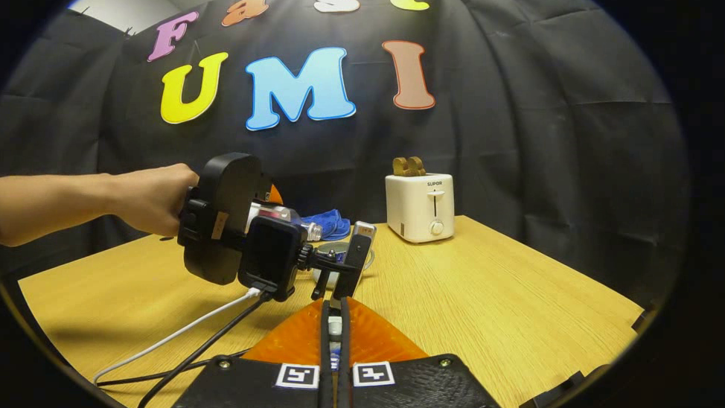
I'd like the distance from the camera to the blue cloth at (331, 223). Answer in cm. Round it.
61 cm
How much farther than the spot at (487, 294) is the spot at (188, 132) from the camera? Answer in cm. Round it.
33 cm
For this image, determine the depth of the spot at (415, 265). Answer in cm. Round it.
40 cm
